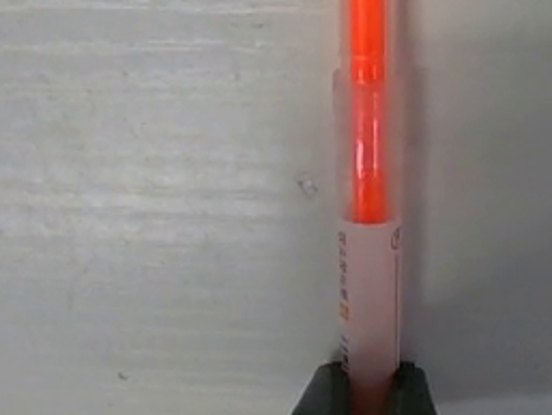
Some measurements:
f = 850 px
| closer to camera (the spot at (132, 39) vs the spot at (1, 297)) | spot at (132, 39) |
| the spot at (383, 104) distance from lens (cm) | 12 |
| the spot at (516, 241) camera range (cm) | 13 |
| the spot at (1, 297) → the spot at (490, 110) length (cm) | 9 |
